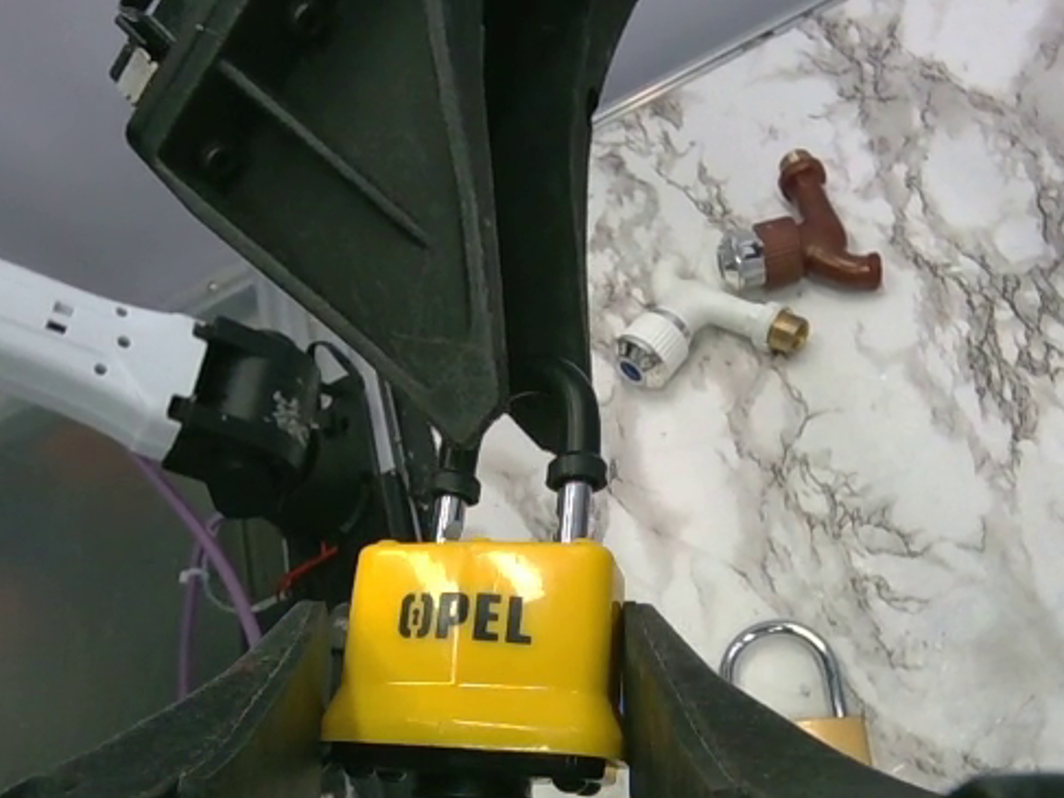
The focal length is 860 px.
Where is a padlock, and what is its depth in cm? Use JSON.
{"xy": [479, 639], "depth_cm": 13.0}
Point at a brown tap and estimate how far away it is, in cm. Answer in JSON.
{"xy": [800, 250], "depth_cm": 47.8}
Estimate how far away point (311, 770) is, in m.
0.110
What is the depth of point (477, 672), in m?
0.128
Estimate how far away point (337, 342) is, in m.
0.624
